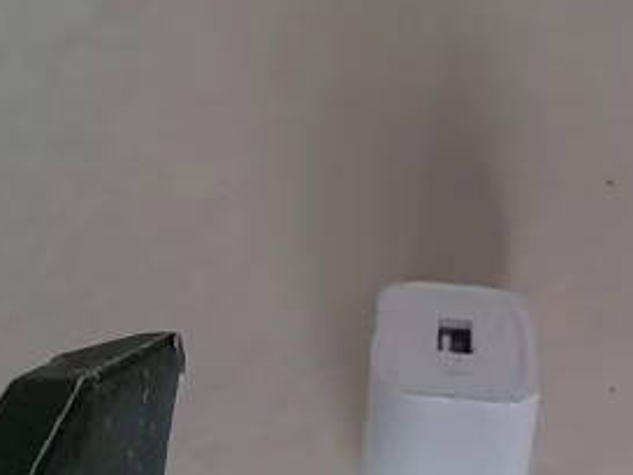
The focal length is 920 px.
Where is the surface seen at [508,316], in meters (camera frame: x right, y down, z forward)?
(0.028, 0.012, 0.132)

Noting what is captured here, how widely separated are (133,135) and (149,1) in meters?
0.022

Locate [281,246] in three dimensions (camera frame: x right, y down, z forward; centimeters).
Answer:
(-0.6, 0.2, 15.6)

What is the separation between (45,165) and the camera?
6.25 inches

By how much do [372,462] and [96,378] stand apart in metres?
0.053

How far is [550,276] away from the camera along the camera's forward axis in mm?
150

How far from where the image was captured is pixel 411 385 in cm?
11.8

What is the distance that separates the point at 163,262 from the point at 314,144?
0.034 meters

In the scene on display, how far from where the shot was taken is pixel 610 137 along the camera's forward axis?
14.3cm

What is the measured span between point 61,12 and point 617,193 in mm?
94

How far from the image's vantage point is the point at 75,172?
158 millimetres

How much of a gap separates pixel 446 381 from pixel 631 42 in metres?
0.061

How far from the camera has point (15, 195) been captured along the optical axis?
161 millimetres

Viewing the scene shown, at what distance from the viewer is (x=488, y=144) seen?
14.6cm

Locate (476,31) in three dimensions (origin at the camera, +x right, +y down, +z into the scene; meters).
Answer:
(0.025, -0.032, 0.141)

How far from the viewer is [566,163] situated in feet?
0.475

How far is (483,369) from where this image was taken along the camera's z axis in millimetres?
122
